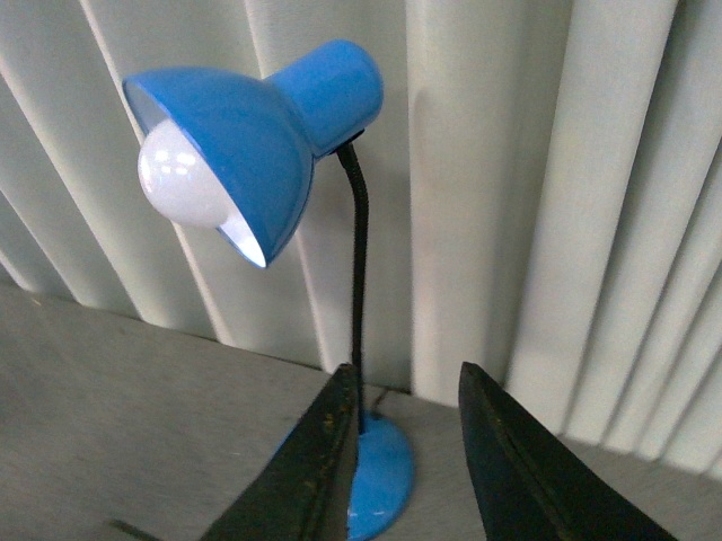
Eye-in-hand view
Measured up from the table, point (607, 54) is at thirty-six centimetres.
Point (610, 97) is thirty-four centimetres above the table.
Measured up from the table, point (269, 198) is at thirty-two centimetres.
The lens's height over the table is forty centimetres.
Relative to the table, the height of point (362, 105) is thirty-five centimetres.
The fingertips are thirty-three centimetres off the table.
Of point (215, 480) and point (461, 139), point (215, 480) is lower.
